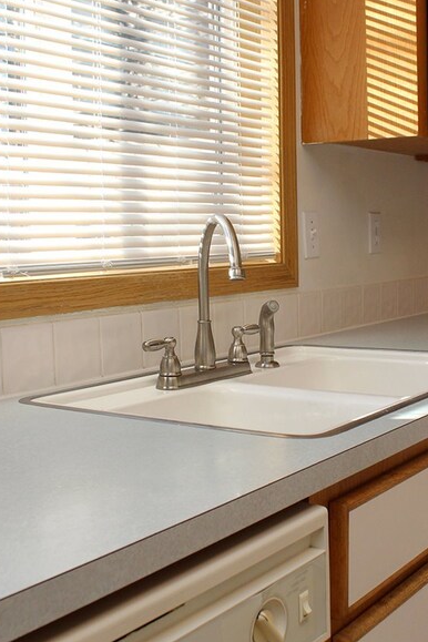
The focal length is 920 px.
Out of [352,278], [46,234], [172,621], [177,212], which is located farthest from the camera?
[352,278]

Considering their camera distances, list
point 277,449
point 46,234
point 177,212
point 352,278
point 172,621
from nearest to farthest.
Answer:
point 172,621, point 277,449, point 46,234, point 177,212, point 352,278

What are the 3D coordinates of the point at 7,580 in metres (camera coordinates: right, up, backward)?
(-0.16, -0.20, -0.72)

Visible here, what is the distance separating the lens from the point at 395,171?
2790 millimetres

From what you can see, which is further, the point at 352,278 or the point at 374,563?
the point at 352,278

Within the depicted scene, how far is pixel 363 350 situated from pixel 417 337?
0.28m

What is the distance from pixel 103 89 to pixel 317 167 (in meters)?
0.81

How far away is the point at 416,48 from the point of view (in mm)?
2112

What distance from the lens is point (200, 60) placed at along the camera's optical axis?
198 cm

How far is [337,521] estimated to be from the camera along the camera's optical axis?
3.75ft

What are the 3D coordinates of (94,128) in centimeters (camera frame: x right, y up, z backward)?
(-22, 36, -173)

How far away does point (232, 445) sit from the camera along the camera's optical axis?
115cm

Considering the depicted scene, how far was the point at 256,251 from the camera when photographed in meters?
2.19

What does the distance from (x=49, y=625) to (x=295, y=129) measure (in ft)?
5.58

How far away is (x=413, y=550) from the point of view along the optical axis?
4.35 ft

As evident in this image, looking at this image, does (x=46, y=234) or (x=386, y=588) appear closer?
(x=386, y=588)

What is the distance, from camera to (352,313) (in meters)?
2.54

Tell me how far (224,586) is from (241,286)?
3.98ft

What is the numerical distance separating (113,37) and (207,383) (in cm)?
68

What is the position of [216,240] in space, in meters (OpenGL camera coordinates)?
(0.01, 0.18, -2.07)

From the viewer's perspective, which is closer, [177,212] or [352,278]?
[177,212]

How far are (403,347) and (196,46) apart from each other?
0.80m

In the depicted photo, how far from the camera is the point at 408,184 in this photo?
2.88 m
